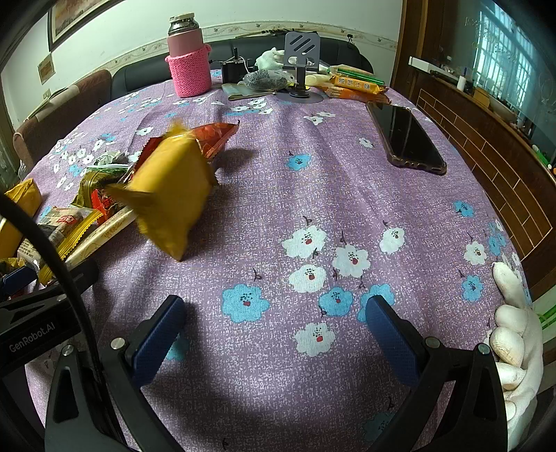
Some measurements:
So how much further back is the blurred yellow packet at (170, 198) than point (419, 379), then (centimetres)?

6.8 cm

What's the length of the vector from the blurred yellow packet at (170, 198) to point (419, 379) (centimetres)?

14.4 cm

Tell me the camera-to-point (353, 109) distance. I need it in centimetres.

26.9 cm

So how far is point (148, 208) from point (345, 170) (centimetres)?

16.0 cm

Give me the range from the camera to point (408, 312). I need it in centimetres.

10.2 cm

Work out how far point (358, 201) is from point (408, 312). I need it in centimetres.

9.1 cm

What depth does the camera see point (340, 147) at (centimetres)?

20.0 cm

